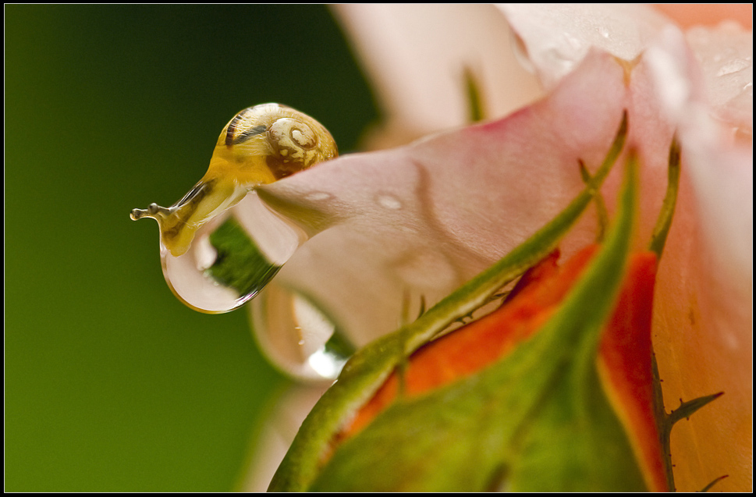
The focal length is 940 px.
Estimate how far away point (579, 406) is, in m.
0.040
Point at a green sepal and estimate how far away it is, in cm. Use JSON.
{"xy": [419, 335], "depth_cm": 4.3}
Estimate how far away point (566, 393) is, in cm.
4.0
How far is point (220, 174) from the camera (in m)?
0.051
